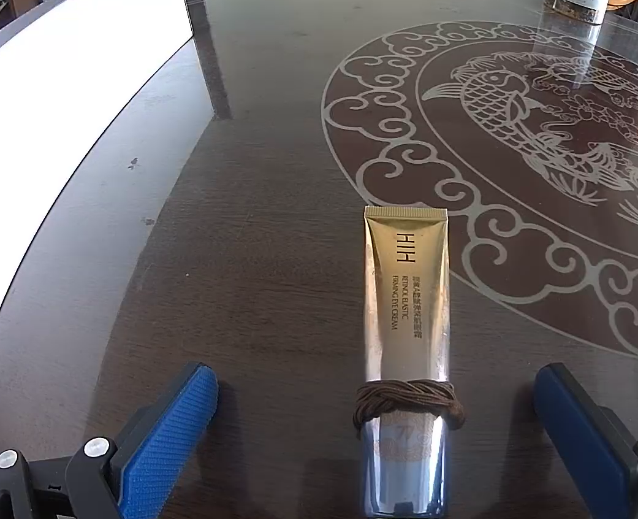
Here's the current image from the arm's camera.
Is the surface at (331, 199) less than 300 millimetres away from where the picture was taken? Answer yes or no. Yes.
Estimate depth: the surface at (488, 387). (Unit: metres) Around 0.12 metres.
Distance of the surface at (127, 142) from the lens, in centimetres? Around 23 centimetres.
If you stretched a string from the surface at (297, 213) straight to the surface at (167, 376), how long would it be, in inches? Around 4 inches.
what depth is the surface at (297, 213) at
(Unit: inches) Around 7 inches.
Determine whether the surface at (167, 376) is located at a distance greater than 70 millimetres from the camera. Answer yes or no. Yes.
